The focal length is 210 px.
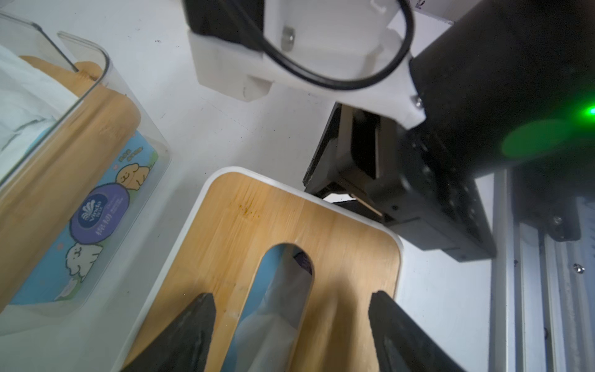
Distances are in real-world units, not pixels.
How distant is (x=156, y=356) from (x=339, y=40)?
0.350 feet

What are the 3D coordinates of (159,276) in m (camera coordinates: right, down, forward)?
(-0.065, 0.043, 0.102)

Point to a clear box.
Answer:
[64, 161]

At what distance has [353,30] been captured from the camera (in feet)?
0.221

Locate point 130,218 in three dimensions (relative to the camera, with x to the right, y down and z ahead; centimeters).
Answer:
(-15.8, 3.2, 20.1)

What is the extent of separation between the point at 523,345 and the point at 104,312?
38.5cm

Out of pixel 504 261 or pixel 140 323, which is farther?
pixel 504 261

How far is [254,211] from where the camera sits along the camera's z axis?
0.373 feet

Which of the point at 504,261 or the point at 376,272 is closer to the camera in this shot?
the point at 376,272

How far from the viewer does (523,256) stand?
23.5 cm

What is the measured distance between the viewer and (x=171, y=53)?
29.1 centimetres

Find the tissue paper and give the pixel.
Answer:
[273,306]

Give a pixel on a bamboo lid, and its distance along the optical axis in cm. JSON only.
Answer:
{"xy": [257, 225], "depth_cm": 11.2}

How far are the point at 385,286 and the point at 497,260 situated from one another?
0.718ft

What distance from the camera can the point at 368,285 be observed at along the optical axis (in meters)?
0.107

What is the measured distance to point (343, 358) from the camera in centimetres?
9.9

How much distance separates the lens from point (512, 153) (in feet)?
0.236

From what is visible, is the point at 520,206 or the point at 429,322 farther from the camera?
the point at 520,206

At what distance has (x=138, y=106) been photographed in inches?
7.03

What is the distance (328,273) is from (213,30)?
0.108 meters
